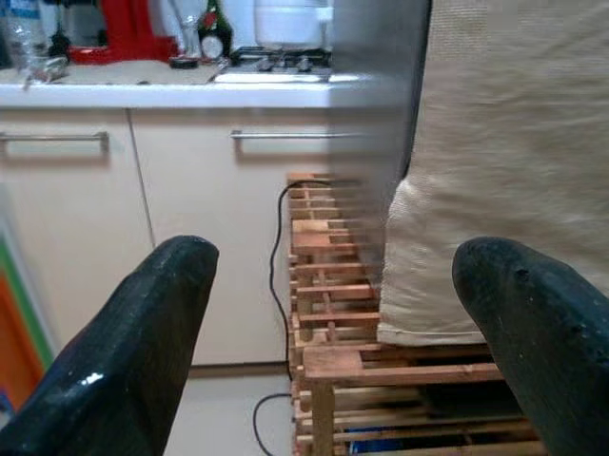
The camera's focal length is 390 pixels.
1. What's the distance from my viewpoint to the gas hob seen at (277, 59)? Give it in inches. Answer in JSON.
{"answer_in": 36.0}
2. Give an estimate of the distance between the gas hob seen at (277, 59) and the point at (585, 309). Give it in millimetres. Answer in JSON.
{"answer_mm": 951}
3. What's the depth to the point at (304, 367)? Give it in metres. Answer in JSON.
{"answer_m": 0.335}
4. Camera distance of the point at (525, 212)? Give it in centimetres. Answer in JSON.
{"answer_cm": 25.9}
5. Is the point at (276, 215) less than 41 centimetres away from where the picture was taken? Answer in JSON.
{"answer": false}
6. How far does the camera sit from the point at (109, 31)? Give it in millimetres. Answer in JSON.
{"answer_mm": 920}
